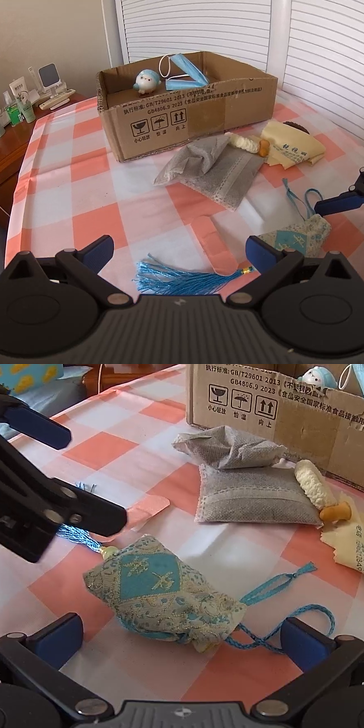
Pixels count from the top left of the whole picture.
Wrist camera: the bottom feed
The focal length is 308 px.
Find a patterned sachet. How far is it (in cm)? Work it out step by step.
Location: (164, 594)
Endpoints: (138, 634), (185, 563)
Span in the image = sqrt((185 - 138)^2 + (634 - 563)^2) = 85 px
Actual span: about 4.2 cm
Distance from the camera = focal length * actual span / span in the image = 308 * 4.2 / 85 = 15.2 cm
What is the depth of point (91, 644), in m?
0.14
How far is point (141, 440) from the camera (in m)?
0.29
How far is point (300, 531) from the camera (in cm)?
20.5
